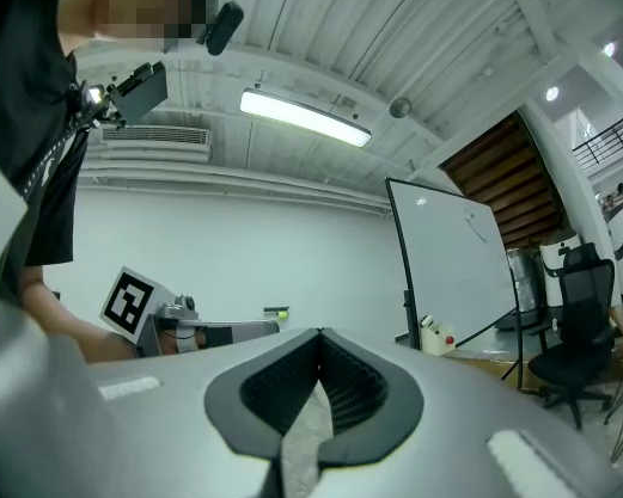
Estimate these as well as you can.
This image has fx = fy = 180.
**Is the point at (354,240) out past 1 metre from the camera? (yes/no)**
yes

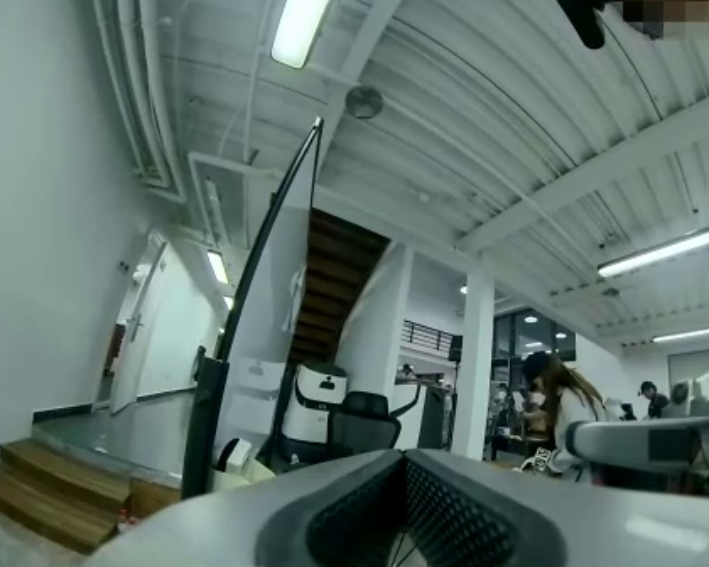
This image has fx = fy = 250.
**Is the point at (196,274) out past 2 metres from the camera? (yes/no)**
yes

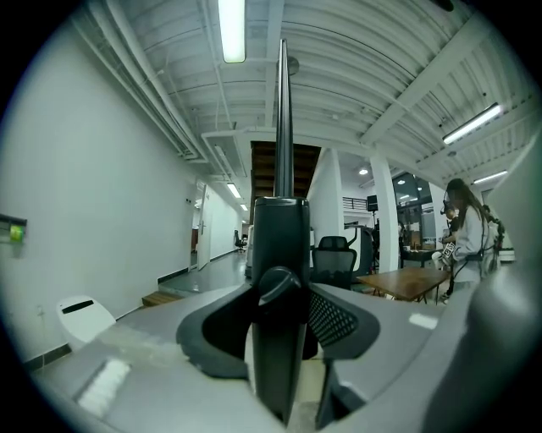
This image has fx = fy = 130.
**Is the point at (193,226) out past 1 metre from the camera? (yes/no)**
yes

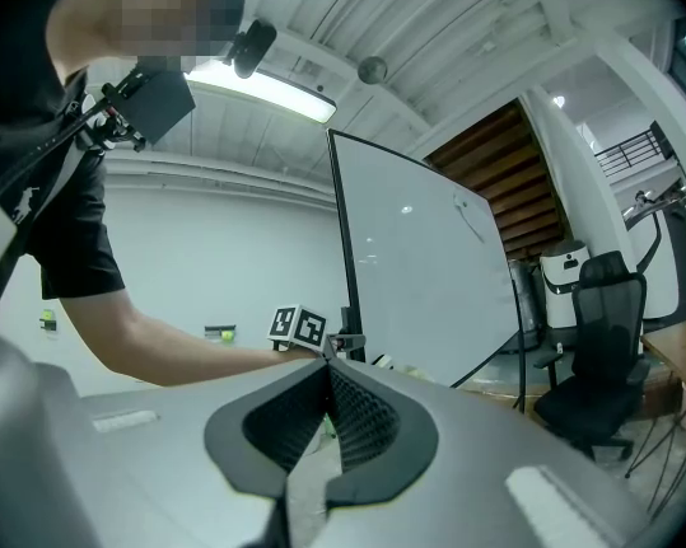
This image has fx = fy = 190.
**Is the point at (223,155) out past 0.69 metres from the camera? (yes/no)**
yes

